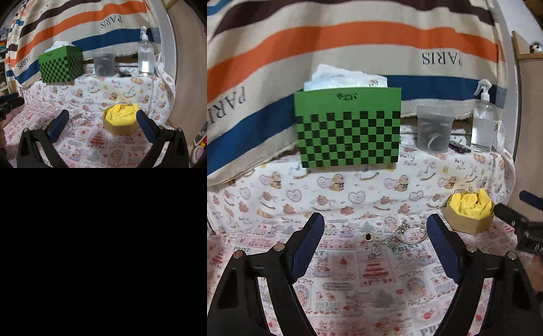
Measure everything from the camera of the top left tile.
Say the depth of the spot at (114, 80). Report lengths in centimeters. Looks like 26.8cm.
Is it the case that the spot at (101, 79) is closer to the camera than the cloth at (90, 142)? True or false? false
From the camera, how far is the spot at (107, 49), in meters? I'd estimate 0.253m.
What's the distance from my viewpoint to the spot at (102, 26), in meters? Estimated at 0.288m.
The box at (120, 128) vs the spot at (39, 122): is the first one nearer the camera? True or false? true
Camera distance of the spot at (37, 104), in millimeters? About 377mm from the camera.
